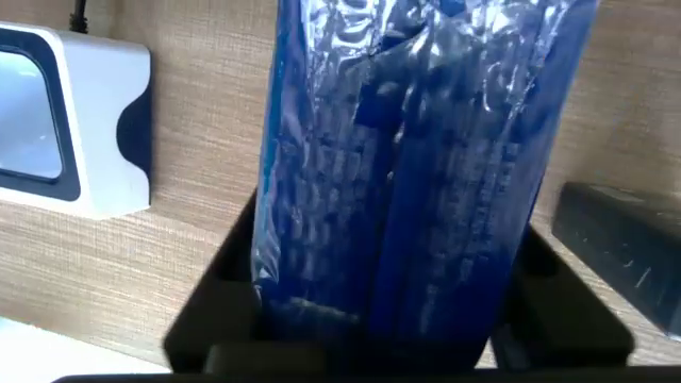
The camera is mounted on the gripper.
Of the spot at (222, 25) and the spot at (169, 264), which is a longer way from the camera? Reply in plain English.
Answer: As for the spot at (222, 25) and the spot at (169, 264), the farther away is the spot at (169, 264).
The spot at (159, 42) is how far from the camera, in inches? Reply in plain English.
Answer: Seen from the camera, the spot at (159, 42) lies at a depth of 9 inches.
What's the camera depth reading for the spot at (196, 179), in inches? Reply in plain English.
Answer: The spot at (196, 179) has a depth from the camera of 9 inches.
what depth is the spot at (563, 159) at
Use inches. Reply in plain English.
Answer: The spot at (563, 159) is at a depth of 8 inches.
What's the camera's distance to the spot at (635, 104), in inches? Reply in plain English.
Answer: The depth of the spot at (635, 104) is 7 inches.
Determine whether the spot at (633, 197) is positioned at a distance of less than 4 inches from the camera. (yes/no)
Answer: no
